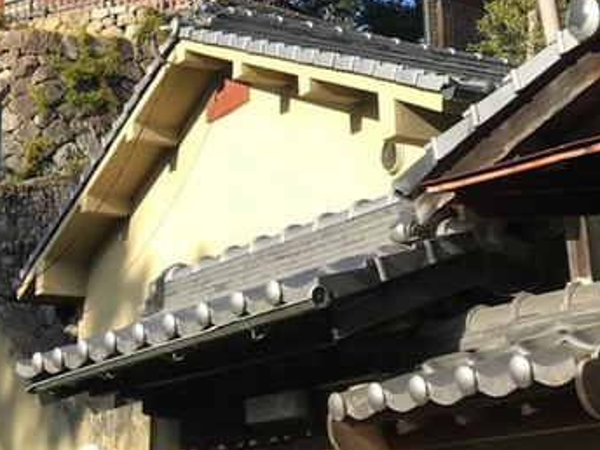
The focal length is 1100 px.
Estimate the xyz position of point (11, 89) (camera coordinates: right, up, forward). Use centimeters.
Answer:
(-536, 251, 2004)

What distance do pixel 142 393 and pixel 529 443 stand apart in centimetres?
271

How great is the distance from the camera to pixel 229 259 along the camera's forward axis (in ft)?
27.0

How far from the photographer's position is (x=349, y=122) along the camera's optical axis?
8300 mm

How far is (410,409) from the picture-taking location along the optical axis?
4.83 meters

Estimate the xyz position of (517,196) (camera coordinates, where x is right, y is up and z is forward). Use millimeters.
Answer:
(842, 113, 4329)

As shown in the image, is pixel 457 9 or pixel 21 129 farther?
pixel 21 129

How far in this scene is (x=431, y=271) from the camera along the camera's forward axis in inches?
226

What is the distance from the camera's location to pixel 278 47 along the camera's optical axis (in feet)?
27.2

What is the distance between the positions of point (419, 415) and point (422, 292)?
88 centimetres

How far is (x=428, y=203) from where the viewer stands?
5.53m

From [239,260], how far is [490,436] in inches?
134

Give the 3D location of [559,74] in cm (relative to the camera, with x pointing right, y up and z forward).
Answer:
(106, 62, 458)

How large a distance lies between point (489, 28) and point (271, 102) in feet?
46.0

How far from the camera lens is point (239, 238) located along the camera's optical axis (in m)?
9.14

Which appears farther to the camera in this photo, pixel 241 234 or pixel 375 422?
pixel 241 234

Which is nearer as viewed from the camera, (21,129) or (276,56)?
(276,56)

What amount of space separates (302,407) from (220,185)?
3.75 metres

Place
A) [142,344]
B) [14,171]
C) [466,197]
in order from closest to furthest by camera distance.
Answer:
[466,197], [142,344], [14,171]

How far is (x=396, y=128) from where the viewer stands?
754 cm

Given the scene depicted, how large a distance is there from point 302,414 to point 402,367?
60 centimetres

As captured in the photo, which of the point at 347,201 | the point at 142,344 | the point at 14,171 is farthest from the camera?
the point at 14,171

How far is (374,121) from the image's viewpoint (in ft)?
26.7
